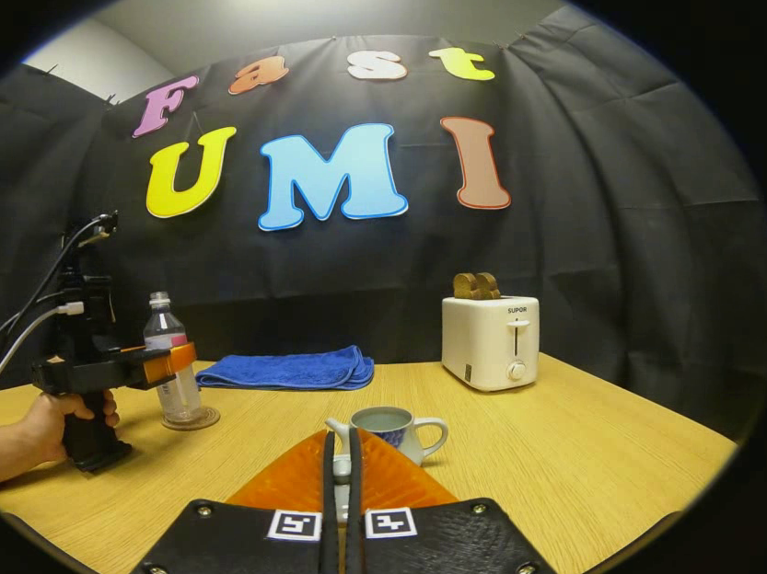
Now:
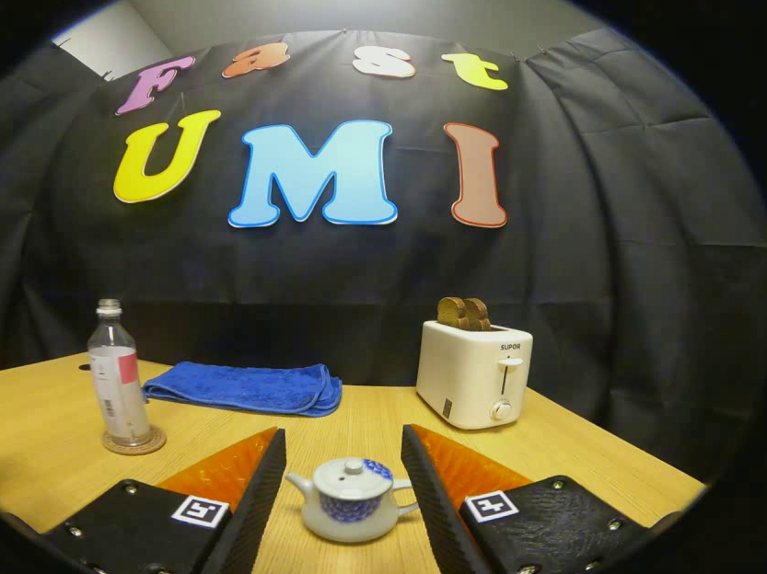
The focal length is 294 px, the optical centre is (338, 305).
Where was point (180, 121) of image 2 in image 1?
[199, 140]
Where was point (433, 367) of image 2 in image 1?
[454, 340]
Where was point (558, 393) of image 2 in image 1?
[576, 358]
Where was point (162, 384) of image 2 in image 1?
[212, 372]
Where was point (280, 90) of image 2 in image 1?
[286, 103]
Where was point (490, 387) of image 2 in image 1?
[503, 349]
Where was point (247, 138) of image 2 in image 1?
[264, 150]
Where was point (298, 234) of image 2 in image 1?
[322, 231]
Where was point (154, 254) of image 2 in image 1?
[193, 261]
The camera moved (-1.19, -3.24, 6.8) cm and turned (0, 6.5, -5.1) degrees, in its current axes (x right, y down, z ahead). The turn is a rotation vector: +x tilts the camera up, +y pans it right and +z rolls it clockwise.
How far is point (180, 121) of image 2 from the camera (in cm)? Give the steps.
Same point in image 1: (199, 140)
Lens distortion: too large to triangulate
Estimated depth ≈ 57.9 cm
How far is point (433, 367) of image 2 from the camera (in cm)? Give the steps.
Same point in image 1: (454, 340)
Lens distortion: too large to triangulate
Estimated depth ≈ 48.7 cm
